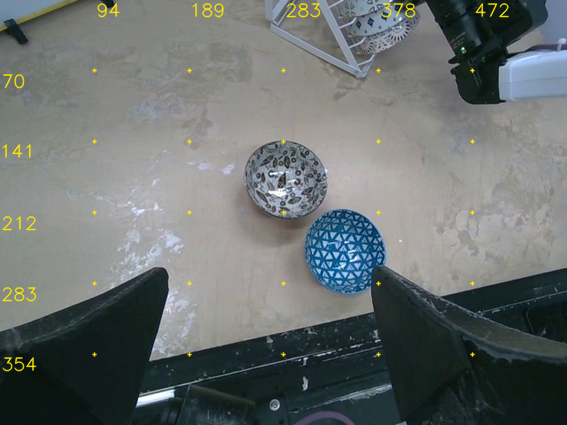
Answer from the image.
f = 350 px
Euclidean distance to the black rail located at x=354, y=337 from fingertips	0.39 m.
